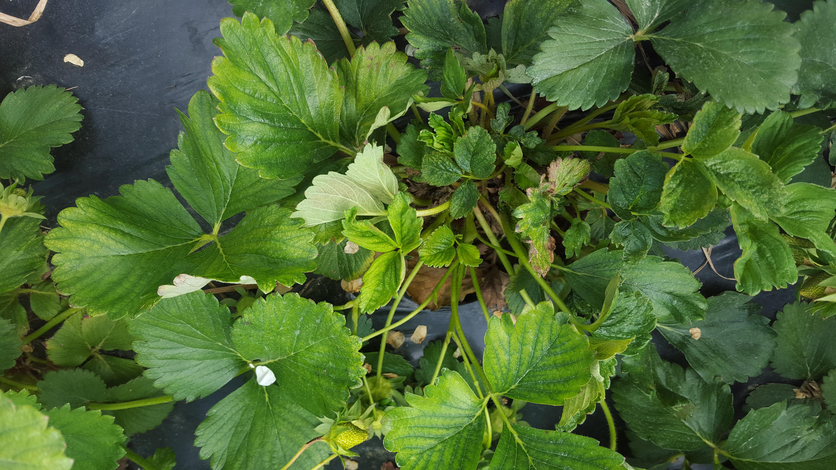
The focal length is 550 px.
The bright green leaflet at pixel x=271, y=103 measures 5.6 centimeters across.
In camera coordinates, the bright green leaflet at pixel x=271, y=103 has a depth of 24.2 centimeters.
